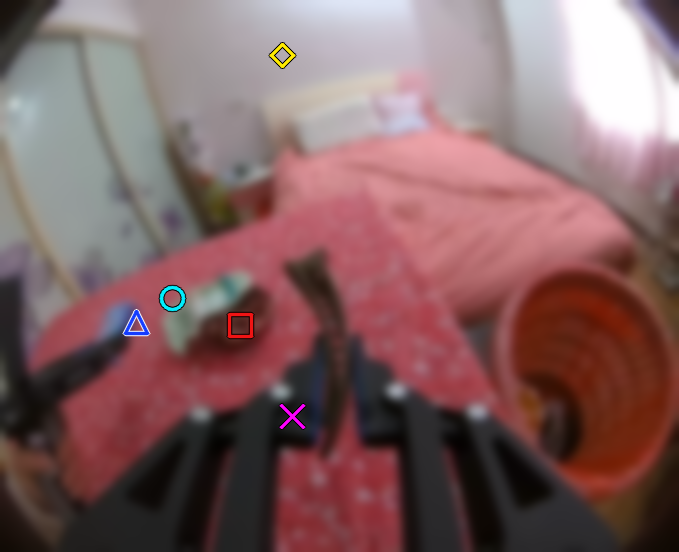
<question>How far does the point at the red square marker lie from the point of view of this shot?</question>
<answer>9.9 inches from the camera.</answer>
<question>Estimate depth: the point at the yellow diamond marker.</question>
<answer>The camera is 60.9 inches from the point at the yellow diamond marker.</answer>
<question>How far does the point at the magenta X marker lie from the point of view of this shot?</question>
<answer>Roughly 2.8 inches from the viewpoint.</answer>
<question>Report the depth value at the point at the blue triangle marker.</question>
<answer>Close to 13.3 inches.</answer>
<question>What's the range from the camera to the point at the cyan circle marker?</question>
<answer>14.3 inches or so.</answer>
